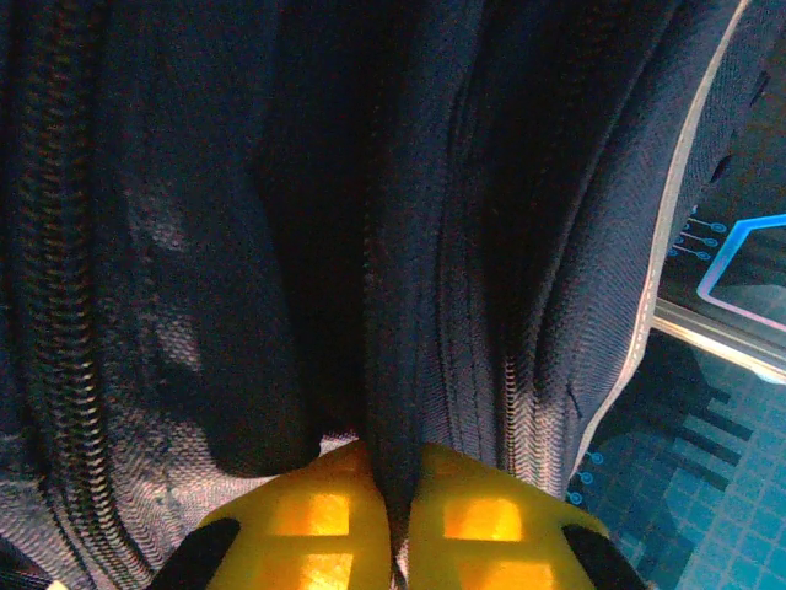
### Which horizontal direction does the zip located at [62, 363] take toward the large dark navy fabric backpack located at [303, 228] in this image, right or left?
right

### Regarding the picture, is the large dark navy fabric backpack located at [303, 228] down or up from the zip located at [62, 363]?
up

